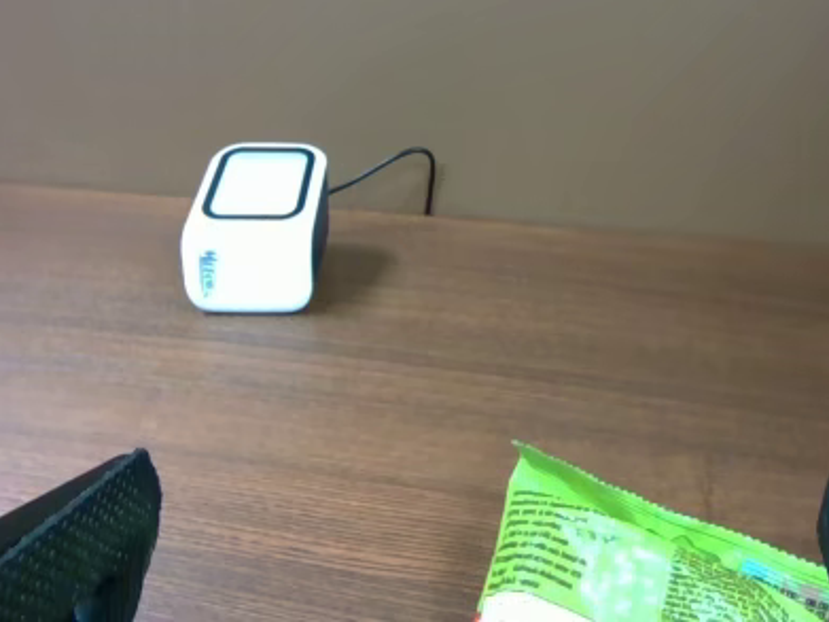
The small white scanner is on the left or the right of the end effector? Left.
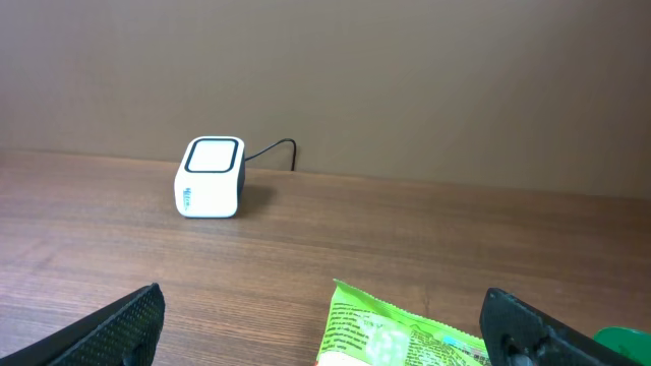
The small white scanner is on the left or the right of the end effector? Left.
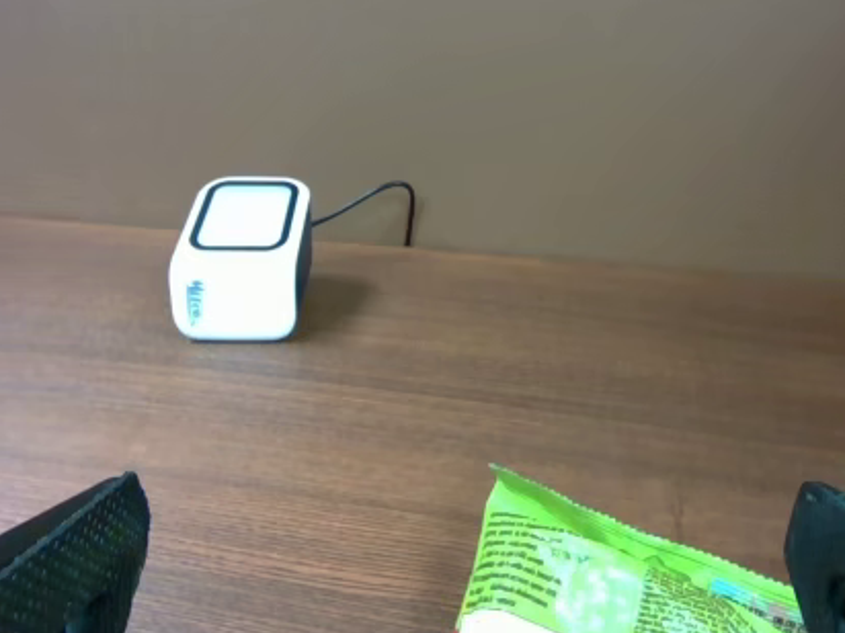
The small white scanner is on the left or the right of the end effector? Left.
